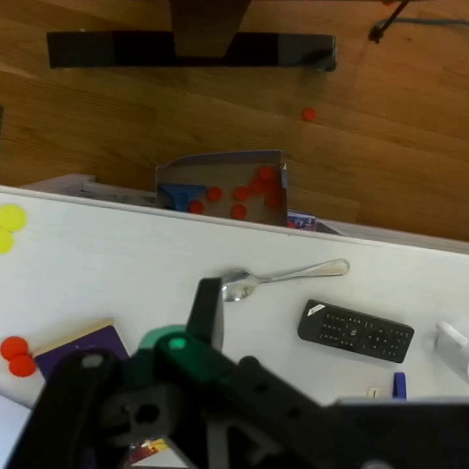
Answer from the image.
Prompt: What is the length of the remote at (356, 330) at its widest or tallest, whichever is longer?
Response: approx. 158 mm

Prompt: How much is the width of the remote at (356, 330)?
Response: approx. 57 mm

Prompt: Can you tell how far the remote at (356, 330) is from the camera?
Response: approx. 654 mm

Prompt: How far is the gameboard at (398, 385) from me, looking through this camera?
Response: approx. 699 mm

